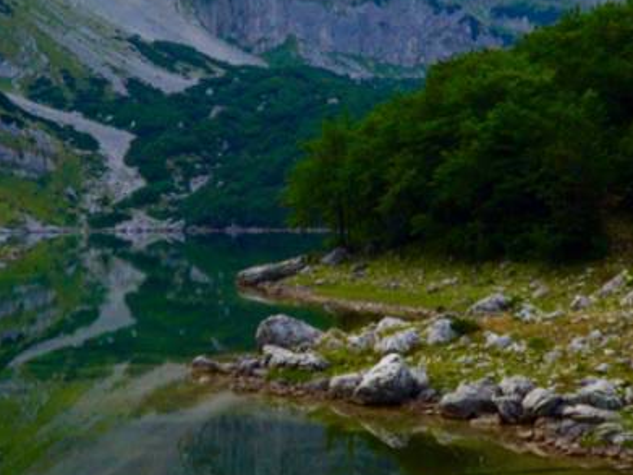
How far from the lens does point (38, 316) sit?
63.0m

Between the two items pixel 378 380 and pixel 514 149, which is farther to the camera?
pixel 514 149

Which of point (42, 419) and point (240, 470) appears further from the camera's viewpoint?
point (42, 419)

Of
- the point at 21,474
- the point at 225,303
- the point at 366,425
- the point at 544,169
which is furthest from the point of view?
the point at 225,303

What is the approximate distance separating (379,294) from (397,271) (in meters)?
5.20

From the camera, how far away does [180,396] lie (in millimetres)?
37091

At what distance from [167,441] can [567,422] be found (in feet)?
40.8

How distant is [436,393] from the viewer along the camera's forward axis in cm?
3359

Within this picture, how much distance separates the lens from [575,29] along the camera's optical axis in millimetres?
74382

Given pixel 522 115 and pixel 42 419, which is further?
pixel 522 115

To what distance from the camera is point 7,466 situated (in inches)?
1059

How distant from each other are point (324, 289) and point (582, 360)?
3657 centimetres

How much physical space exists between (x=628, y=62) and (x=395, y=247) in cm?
2251

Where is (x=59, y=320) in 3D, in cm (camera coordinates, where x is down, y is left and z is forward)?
(567, 1791, 6172)

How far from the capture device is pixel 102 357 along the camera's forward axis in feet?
155

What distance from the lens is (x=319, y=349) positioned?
4199cm

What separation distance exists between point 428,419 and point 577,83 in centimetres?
3979

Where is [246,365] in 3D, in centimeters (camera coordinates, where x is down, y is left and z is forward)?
(558, 322, 4067)

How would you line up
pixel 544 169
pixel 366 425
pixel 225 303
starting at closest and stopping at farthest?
pixel 366 425 < pixel 544 169 < pixel 225 303

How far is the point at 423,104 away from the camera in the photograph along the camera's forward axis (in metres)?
75.2

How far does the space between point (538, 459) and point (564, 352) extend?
27.5ft

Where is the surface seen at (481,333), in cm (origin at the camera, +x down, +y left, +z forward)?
(394, -685, 4018)

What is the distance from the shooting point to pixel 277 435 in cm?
3081
